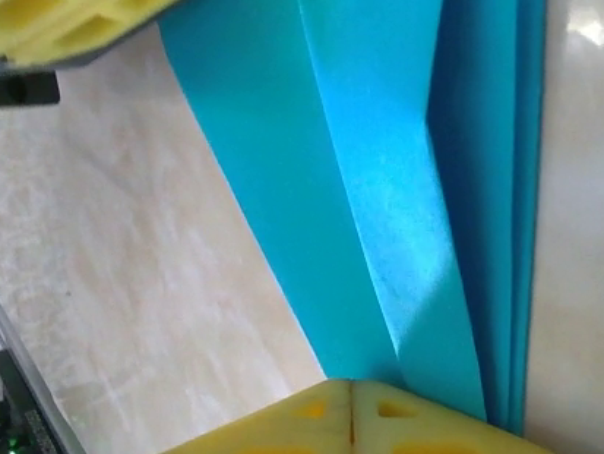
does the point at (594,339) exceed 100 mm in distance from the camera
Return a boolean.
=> False
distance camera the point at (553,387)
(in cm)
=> About 7.0 cm
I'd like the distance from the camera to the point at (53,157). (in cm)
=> About 22.8 cm
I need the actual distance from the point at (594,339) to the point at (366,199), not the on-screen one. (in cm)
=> About 3.5 cm
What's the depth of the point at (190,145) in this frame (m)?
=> About 0.134 m
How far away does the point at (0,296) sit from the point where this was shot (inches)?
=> About 14.9 in
